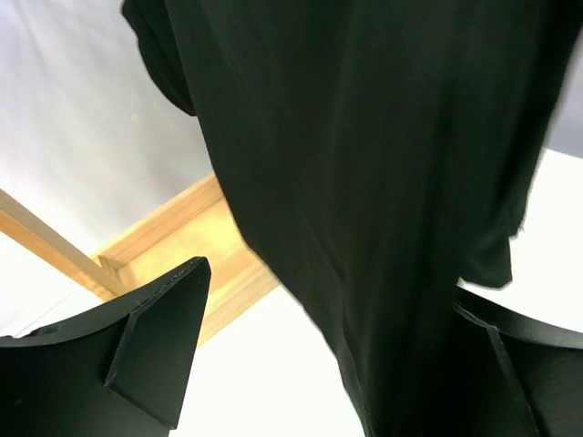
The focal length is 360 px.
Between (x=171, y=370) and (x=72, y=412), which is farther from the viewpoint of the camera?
(x=171, y=370)

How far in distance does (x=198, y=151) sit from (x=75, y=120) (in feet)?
0.66

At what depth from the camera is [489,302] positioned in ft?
0.30

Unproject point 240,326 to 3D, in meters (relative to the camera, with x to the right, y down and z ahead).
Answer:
(-0.070, 0.137, 0.454)

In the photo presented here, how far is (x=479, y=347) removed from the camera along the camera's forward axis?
0.242 ft

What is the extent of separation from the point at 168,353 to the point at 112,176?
0.55 meters

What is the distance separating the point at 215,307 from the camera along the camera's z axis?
432mm

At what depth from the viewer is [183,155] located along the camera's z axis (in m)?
0.64

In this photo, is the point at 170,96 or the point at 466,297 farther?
the point at 170,96

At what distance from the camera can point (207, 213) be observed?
0.61m

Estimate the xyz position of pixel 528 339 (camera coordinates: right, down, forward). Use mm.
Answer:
(41, 21, 63)

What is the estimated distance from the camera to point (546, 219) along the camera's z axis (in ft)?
1.40

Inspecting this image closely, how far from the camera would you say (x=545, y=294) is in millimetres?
373

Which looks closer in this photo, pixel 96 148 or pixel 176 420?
pixel 176 420

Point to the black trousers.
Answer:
(383, 182)

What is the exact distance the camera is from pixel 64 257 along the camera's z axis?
388 millimetres

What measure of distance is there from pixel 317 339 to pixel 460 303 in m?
0.34

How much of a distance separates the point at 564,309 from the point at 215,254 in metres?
0.44
